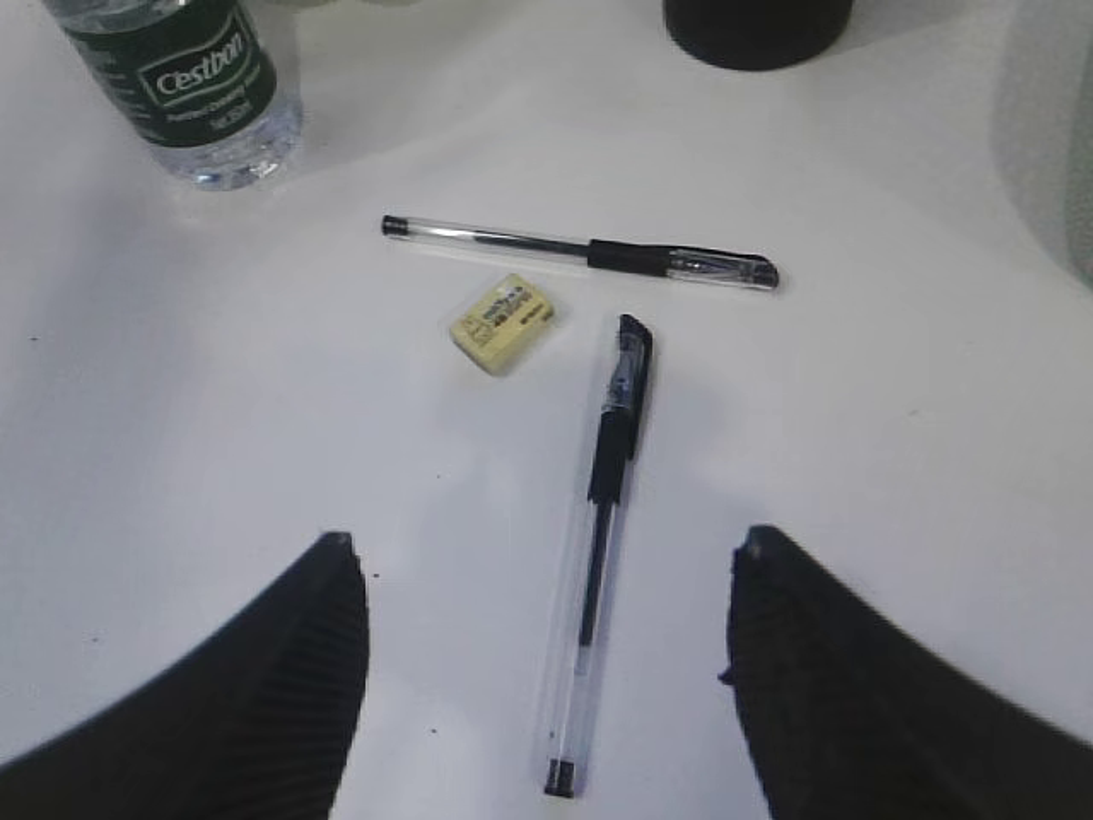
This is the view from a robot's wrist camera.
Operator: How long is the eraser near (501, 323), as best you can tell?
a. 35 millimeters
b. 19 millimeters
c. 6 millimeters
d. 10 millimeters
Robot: a
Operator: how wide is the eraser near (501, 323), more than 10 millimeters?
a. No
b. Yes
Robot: b
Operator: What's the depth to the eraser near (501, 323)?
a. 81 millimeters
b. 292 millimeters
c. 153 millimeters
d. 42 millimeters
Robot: b
